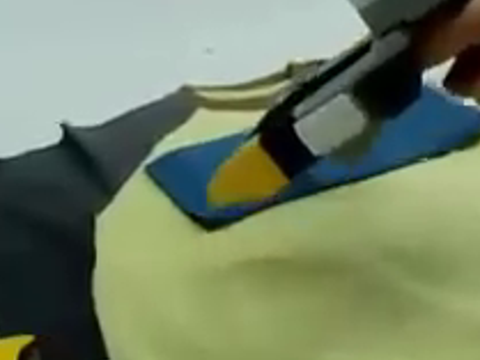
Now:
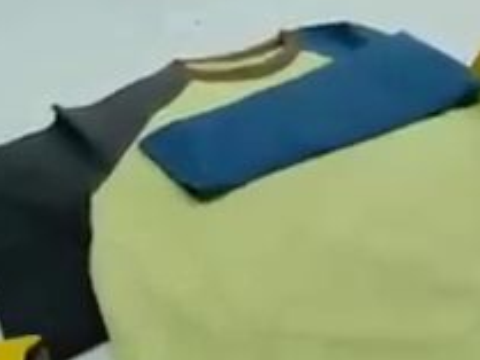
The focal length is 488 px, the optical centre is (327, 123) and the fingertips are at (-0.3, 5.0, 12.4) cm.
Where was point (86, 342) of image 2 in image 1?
out of view
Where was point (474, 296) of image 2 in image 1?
[474, 333]
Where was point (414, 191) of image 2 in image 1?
[416, 229]
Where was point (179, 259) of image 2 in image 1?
[183, 285]
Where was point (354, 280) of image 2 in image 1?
[356, 315]
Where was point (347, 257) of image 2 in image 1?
[349, 292]
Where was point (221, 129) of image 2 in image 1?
[228, 159]
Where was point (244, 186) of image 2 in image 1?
[249, 217]
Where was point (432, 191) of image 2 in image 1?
[434, 230]
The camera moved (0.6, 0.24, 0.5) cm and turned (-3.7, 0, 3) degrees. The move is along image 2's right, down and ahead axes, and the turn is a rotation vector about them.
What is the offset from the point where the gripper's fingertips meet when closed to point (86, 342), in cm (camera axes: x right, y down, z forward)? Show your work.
In image 1: out of view, so can't triangulate
Estimated depth ≈ 20.3 cm
Right of the camera ≈ -12.0 cm
Down from the camera ≈ 10.9 cm
From the fingertips = (right, down, depth) − fingertips = (-12.0, 10.9, 20.3) − (-0.3, 5.0, 12.4) = (-11.7, 5.9, 7.9) cm
If I closed now, would that point be between the fingertips? no
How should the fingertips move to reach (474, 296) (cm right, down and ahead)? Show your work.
In image 1: (474, 333)
Lens distortion: too large to triangulate
Estimated depth ≈ 23.7 cm
Right of the camera ≈ 7.7 cm
Down from the camera ≈ 9.1 cm
From the fingertips = (right, down, depth) − fingertips = (7.7, 9.1, 23.7) − (-0.3, 5.0, 12.4) = (8.0, 4.1, 11.3) cm
If I closed now, would that point be between the fingertips? no
